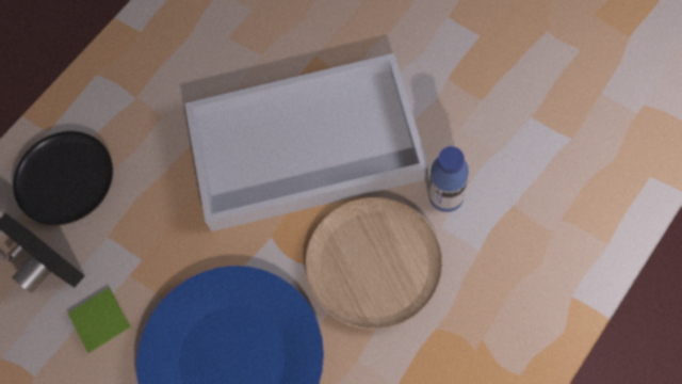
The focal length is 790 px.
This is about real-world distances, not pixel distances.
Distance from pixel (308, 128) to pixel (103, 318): 14.2 inches
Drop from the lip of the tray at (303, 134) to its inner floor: 1.1 inches
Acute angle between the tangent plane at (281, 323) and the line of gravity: 71 degrees
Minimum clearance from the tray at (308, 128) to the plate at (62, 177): 4.5 inches
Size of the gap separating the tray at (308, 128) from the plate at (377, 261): 0.4 inches
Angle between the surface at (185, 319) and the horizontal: 19 degrees
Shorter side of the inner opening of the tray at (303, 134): 6.2 inches
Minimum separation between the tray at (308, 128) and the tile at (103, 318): 5.8 inches
